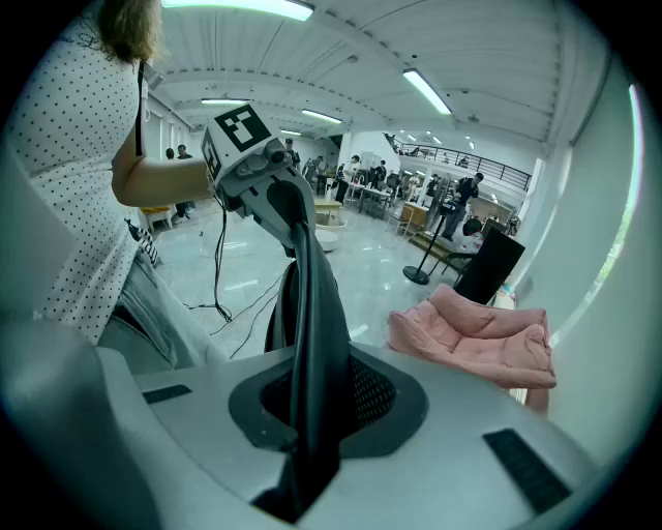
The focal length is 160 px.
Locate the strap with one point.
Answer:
(309,332)

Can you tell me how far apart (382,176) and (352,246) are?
3571 millimetres

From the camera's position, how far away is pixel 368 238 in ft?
9.894

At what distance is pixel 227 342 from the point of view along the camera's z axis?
3.317 feet

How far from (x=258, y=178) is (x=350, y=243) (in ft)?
8.417

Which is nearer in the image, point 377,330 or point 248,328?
point 248,328

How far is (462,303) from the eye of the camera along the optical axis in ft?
2.775

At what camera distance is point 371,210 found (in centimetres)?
466.8

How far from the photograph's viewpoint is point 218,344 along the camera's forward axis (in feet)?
3.210

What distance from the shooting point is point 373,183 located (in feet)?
14.921

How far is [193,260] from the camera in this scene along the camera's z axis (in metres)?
1.688

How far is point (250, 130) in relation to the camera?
0.133m

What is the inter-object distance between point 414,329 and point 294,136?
7080 millimetres

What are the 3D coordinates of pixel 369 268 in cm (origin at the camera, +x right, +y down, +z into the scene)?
(51.5, 5.5, 214.2)

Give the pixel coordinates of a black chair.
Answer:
(490,263)

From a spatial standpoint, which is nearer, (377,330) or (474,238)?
(377,330)

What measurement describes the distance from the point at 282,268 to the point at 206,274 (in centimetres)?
91.5

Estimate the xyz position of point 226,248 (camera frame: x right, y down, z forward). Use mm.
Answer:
(-1517, -224, 1981)

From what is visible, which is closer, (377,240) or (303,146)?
(377,240)
